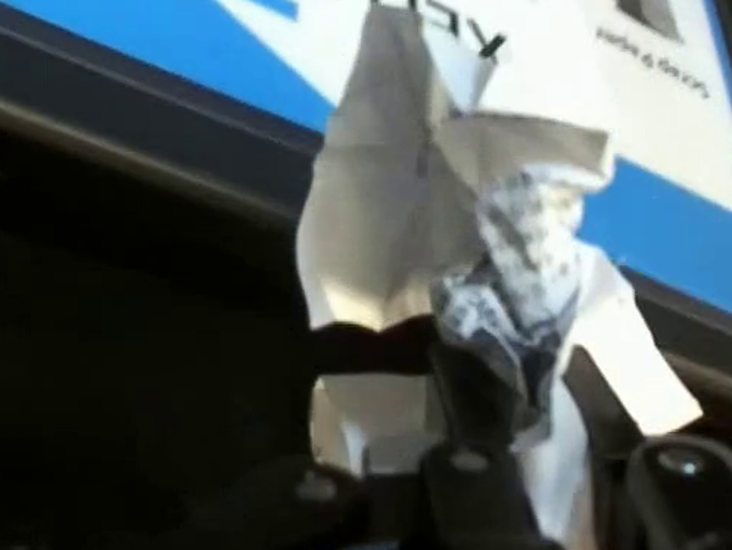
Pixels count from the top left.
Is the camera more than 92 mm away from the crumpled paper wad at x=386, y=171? Yes.
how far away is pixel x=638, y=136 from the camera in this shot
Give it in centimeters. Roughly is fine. Along the camera's viewing axis, pixel x=638, y=136 is 31 cm out.
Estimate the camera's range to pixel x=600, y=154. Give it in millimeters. From the lens, pixel x=600, y=154 is about 158 mm away.
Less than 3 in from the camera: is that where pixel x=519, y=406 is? No.
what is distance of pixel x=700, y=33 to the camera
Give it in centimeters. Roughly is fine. From where the picture was taken, pixel x=700, y=33 is about 36 cm away.
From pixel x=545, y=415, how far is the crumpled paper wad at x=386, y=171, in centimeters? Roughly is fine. The segment joining pixel x=545, y=415 and the crumpled paper wad at x=386, y=171 has a length of 5 cm.
